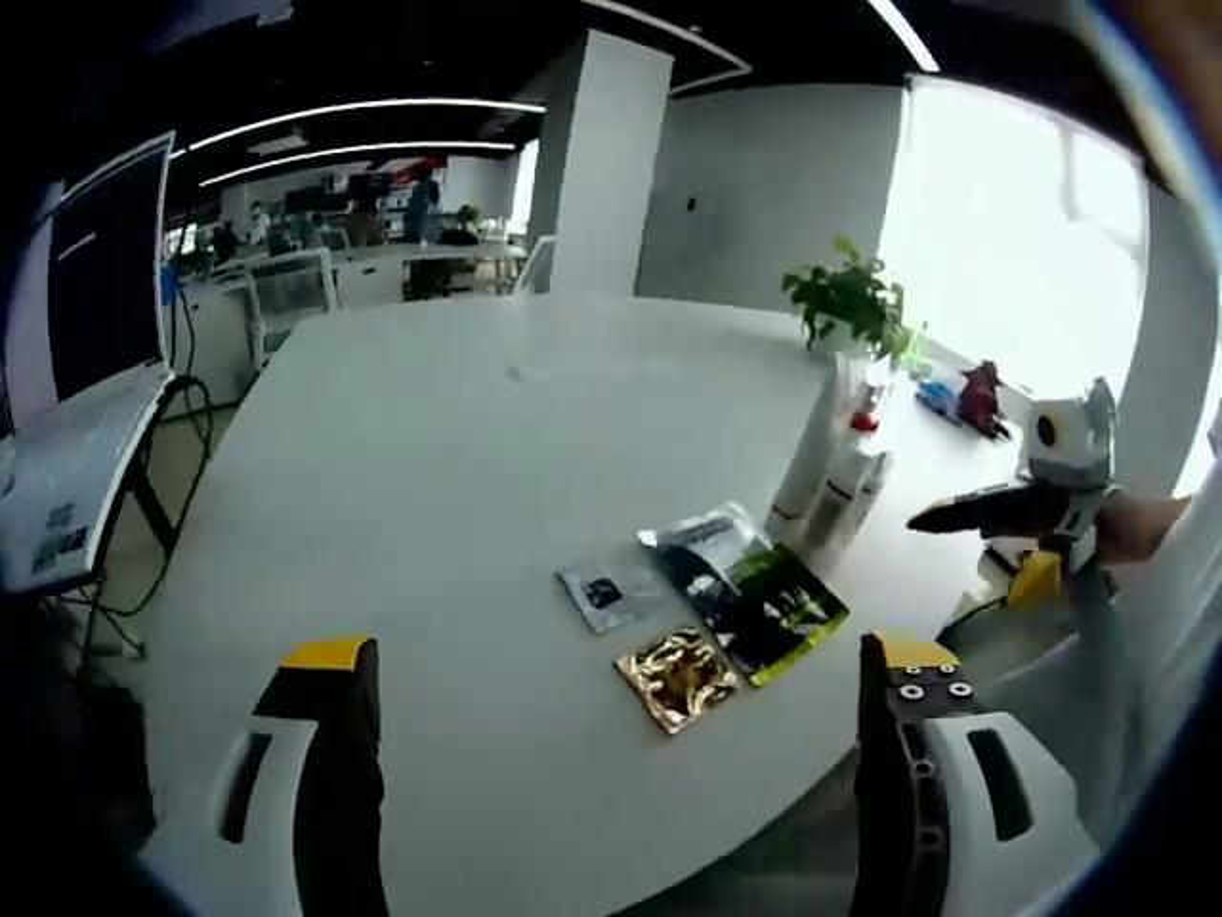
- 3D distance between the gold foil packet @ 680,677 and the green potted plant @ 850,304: 1020mm
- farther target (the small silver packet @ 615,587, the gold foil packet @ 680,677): the small silver packet
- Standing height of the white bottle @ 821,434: 172mm
